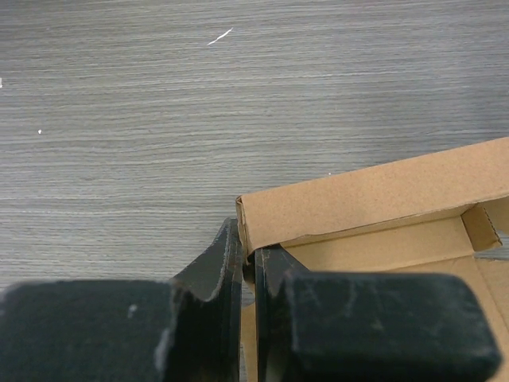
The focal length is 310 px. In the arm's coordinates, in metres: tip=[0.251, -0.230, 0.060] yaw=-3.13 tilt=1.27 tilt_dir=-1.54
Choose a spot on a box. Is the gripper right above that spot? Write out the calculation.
Box: pixel (419, 214)
Going straight down, the gripper lands at: (248, 231)
Error right in the picture ≈ 0.062 m
Error up in the picture ≈ -0.007 m, ignoring height (the point only appears above the landing spot because of the viewpoint)
Picture right, in the arm's axes = (cos(yaw), sin(yaw)) = (cos(-3.13), sin(-3.13)) = (-1.000, -0.012)
Picture up, in the arm's axes = (-sin(yaw), cos(yaw)) = (0.012, -1.000)
Move = error right * picture right + error up * picture up = 0.062 * (-1.000, -0.012) + (-0.007) * (0.012, -1.000) = (-0.062, 0.006) m
New position = tip + move = (0.251, -0.230) + (-0.062, 0.006) = (0.189, -0.224) m
Distance to move = sqrt((-0.062)^2 + 0.006^2) = 0.062 m
Lined up (within 0.02 m)? 0.062 >= 0.02, so no
